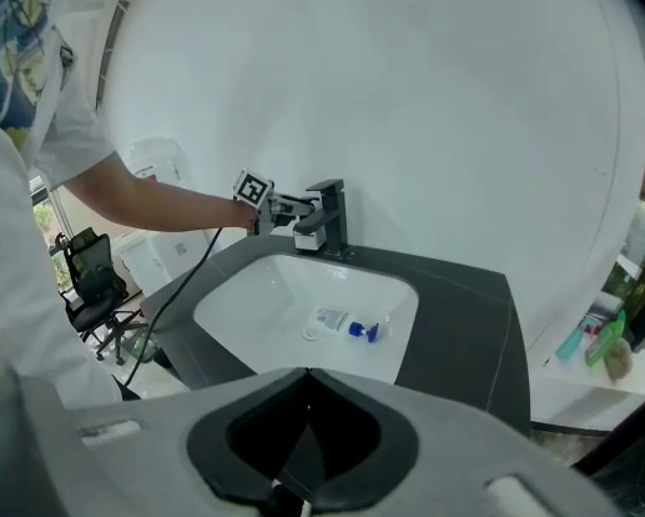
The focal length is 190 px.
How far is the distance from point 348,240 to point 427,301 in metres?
0.273

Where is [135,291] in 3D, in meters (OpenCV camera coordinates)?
(-2.534, 0.408, 1.850)

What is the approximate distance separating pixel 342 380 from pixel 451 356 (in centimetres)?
22.0

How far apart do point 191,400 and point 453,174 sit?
47.4cm

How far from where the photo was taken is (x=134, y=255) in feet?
3.787

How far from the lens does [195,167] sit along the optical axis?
73.8 centimetres

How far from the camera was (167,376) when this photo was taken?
888 mm

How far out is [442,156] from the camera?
321 millimetres

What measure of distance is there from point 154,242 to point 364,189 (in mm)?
983

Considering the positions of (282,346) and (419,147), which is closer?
(419,147)

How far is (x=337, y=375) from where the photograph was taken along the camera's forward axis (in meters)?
0.089

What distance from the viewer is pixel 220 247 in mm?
961

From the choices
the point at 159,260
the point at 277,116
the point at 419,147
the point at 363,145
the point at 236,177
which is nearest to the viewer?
the point at 419,147

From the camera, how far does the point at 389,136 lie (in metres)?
0.353

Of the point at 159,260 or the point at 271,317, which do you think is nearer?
the point at 271,317

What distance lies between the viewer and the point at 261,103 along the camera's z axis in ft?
1.445

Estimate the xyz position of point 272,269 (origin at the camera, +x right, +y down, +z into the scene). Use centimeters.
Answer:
(-14.8, 3.1, 54.4)

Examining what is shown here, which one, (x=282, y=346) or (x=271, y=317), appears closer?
(x=282, y=346)

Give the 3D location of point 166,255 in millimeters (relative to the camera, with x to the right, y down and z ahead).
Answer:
(-805, -29, 798)

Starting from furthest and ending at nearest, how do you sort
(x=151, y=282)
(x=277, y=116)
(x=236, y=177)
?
(x=151, y=282)
(x=236, y=177)
(x=277, y=116)

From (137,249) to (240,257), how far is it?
1402mm

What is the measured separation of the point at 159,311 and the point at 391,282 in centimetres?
54.4

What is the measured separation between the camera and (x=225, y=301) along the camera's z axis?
421mm
